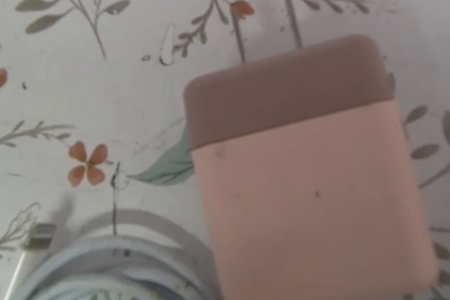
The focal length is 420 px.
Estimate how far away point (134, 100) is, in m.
0.116
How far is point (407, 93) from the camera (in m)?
0.103
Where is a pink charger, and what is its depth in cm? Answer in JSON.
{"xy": [301, 158], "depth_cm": 8.0}
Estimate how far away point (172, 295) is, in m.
0.103
